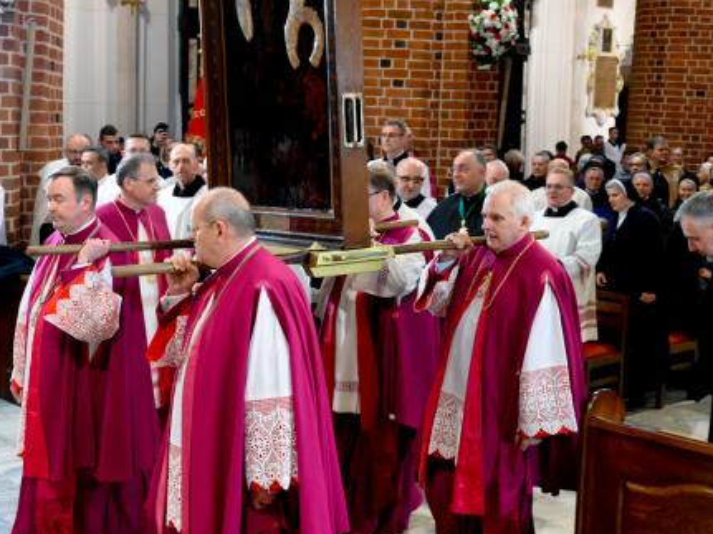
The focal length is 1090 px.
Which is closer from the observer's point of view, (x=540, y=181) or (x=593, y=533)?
(x=593, y=533)

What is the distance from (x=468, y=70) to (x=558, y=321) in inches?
226

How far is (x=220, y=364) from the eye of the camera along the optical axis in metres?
3.58

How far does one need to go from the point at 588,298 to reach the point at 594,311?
17 cm

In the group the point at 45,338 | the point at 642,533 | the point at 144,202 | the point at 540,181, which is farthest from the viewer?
the point at 540,181

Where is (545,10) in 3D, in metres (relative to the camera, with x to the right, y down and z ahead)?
(3.23, -4.39, 18.65)

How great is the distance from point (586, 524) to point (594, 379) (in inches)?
161

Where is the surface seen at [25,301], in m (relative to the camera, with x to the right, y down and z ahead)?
(-1.47, 0.15, 4.80)

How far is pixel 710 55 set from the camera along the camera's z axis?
1543 centimetres

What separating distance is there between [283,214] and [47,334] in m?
1.15

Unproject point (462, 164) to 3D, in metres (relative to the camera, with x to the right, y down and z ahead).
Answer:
(0.67, -0.65, 6.87)

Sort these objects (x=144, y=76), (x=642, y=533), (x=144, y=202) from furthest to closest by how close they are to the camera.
(x=144, y=76)
(x=144, y=202)
(x=642, y=533)

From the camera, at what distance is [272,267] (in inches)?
144

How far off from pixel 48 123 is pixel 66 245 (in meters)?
4.57

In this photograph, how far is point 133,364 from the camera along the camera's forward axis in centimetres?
488

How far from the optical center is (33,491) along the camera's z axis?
4746 millimetres

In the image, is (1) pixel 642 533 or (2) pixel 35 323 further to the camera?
(2) pixel 35 323

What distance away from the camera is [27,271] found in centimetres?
759

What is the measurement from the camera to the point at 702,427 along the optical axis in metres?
7.94

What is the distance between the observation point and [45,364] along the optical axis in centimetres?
463

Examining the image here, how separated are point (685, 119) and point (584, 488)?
1270 centimetres

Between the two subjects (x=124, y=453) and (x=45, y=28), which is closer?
(x=124, y=453)

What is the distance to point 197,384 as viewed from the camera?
3585mm
